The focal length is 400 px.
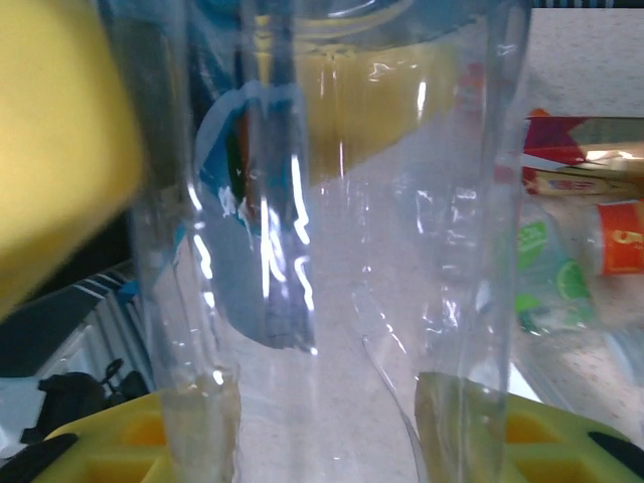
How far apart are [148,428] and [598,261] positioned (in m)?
0.332

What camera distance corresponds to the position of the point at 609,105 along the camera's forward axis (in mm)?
413

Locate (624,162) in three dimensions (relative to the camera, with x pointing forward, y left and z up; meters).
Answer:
(0.317, -0.245, 0.068)

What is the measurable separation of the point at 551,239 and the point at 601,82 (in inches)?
9.76

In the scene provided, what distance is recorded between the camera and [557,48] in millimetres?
487

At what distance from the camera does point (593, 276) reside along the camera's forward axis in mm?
317

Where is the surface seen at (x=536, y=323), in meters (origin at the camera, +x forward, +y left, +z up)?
(0.290, -0.158, -0.058)

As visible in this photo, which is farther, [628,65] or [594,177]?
[628,65]

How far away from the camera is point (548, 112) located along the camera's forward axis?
445 millimetres

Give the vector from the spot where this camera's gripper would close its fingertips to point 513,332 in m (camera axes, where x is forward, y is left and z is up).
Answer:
(0.253, -0.167, -0.042)

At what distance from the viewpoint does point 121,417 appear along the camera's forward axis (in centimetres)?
6.8

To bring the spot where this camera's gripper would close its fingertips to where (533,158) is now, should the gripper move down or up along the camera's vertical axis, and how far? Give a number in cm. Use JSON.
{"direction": "up", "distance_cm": 11.4}

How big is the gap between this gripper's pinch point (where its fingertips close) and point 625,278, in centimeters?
33.6

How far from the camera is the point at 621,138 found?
0.319 metres

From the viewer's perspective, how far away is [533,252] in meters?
0.314

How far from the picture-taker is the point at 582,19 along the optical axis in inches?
19.37

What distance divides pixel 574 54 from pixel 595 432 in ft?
1.797

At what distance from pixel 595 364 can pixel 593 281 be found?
2.86 inches

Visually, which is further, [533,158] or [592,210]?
[533,158]

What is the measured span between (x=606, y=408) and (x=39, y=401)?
499 millimetres

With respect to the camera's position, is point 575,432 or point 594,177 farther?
point 594,177

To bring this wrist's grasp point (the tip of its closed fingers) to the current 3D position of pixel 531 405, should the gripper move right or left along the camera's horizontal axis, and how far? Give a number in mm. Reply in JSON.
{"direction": "right", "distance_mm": 37}

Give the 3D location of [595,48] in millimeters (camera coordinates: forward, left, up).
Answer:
(459, -320, 232)

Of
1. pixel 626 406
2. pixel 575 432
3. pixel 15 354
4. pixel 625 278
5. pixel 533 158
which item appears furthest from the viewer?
pixel 15 354

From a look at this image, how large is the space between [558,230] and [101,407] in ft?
1.606

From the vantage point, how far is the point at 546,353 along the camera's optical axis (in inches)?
12.77

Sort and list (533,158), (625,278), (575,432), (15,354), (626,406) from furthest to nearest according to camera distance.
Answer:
(15,354)
(533,158)
(625,278)
(626,406)
(575,432)
